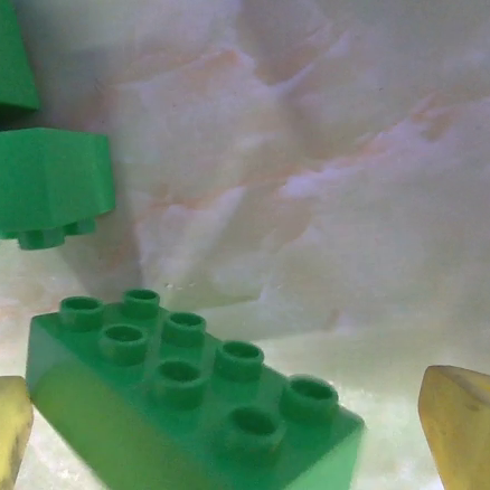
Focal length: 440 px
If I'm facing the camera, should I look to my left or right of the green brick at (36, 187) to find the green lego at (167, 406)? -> left
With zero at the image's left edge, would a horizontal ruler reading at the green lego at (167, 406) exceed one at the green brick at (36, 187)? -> yes
